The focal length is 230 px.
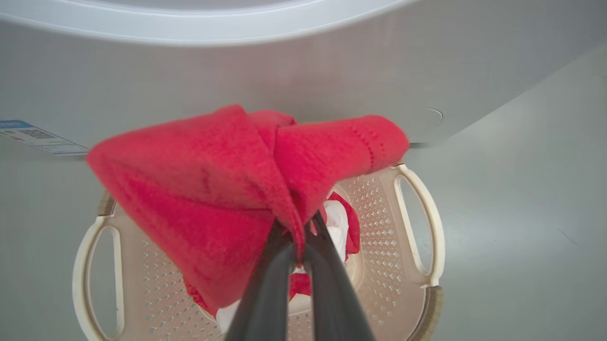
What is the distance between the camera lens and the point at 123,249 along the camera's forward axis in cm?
21.0

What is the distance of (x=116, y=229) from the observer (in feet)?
0.675

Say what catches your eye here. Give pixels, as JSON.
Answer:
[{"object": "red clothes", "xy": [204, 189]}, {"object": "basket", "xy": [379, 237]}]
